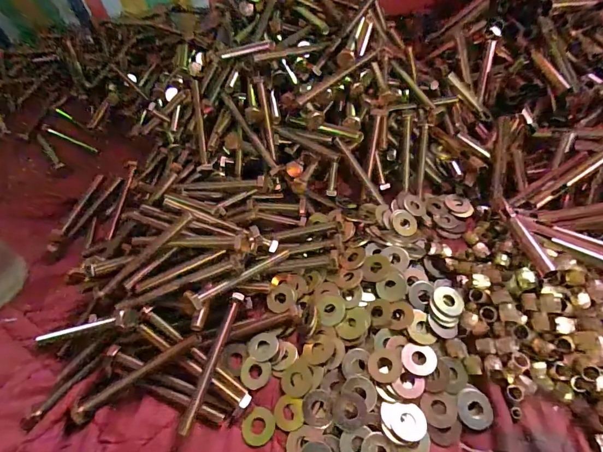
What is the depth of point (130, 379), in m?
0.262
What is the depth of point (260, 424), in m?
0.256
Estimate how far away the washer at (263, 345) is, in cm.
28.8
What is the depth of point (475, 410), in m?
0.249
